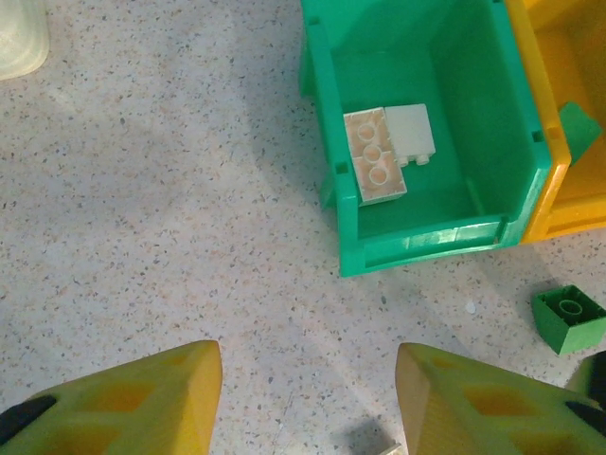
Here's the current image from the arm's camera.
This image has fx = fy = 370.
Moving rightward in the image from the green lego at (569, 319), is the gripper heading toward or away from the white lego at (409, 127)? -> away from
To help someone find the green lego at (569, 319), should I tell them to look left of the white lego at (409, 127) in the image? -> no
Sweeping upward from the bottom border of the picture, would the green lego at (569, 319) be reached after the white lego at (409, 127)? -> no
